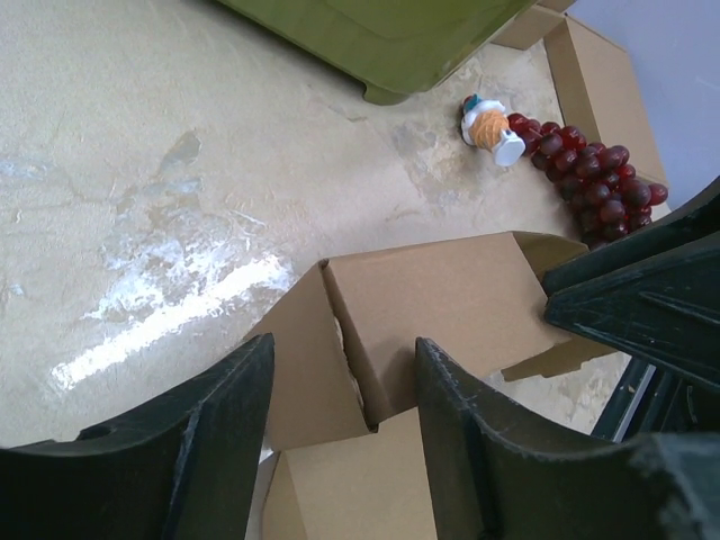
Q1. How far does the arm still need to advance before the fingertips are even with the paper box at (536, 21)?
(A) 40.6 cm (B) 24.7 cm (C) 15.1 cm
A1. A

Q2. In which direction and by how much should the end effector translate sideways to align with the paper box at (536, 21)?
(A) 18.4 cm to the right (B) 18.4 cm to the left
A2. A

